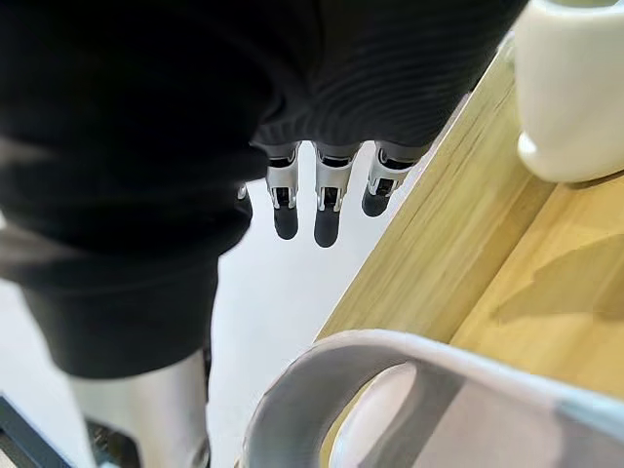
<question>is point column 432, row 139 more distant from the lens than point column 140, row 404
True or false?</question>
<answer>True</answer>
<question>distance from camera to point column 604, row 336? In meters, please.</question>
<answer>About 0.079 metres</answer>
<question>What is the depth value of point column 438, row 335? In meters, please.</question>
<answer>About 0.199 metres</answer>
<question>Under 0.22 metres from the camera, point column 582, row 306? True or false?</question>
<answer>True</answer>
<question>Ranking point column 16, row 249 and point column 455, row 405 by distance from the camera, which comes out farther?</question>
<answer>Point column 455, row 405</answer>
